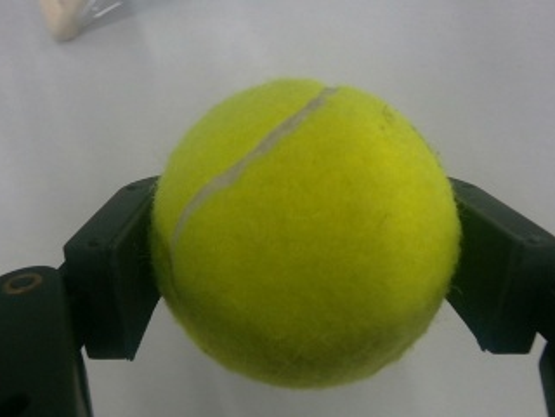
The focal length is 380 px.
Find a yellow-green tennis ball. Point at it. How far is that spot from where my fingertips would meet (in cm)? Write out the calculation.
Where the fingertips would meet: at (298, 230), depth ≈ 11.2 cm
Yellow-green tennis ball: at (306, 235), depth ≈ 6.7 cm
Ahead = object depth − fingertip depth = 6.7 − 11.2 = -4.5 cm
Right of the fingertips ≈ -0.2 cm
Down from the fingertips ≈ -0.2 cm
Distance = √(ahead² + right² + down²) = √((-4.5)² + (-0.2)² + (-0.2)²) = 4.5 cm
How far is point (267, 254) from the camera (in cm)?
6.8
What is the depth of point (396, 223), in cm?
6.9
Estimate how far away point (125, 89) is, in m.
0.181
